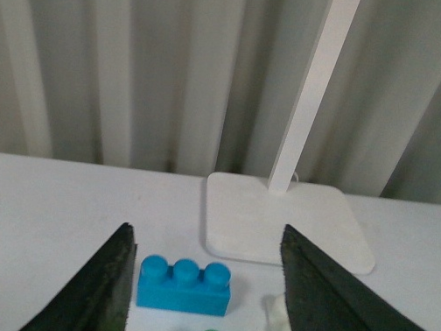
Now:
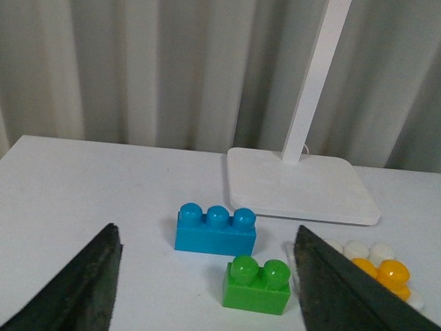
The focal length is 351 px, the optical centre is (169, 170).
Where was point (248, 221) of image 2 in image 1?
[221, 280]
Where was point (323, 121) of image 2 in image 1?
[315, 144]
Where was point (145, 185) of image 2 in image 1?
[111, 217]
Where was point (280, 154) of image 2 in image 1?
[266, 182]
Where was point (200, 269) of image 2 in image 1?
out of view
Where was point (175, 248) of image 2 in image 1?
[137, 304]
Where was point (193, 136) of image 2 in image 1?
[172, 155]
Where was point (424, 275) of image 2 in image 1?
out of view
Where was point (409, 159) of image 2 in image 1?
[407, 187]
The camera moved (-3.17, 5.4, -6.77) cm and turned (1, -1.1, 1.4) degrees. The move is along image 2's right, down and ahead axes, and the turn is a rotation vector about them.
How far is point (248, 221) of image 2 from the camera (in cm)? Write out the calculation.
Match in image 1: (221, 280)
Lens distortion: small
Corrected for the turn = (221, 280) rotated by (-1, 1.1, -1.4) degrees = (231, 286)
Disparity in y = 286 - 221 = 65 px
Pixels from centre = 286 - 170 = 116 px
Depth = (focal length * move down - pixels from centre * move ahead) / disparity = (351 * 5.4 - 116 * (-6.77)) / 65 = (1895.4 - (-785.32)) / 65 = 2680.72 / 65 = 41.2 cm
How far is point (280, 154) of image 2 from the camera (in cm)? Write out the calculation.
Match in image 1: (266, 182)
Lens distortion: small
Corrected for the turn = (266, 182) rotated by (-1, 1.1, -1.4) degrees = (274, 186)
Disparity in y = 186 - 154 = 32 px
Pixels from centre = 186 - 170 = 16 px
Depth = (focal length * move down - pixels from centre * move ahead) / disparity = (351 * 5.4 - 16 * (-6.77)) / 32 = (1895.4 - (-108.32)) / 32 = 2003.72 / 32 = 62.6 cm
